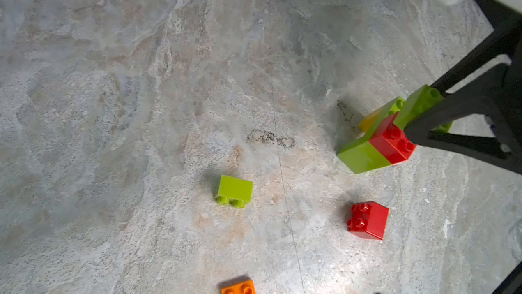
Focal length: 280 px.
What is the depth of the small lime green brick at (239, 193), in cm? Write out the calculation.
True size: about 3.2 cm
Edges: (218, 188), (251, 196)
Size in pixels = sqrt((251 - 218)^2 + (196 - 188)^2) = 34 px
Depth = focal length * true size / size in pixels = 280 * 3.2 / 34 = 26.4 cm
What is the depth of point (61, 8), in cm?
29.8
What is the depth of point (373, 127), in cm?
28.8
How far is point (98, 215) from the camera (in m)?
0.262
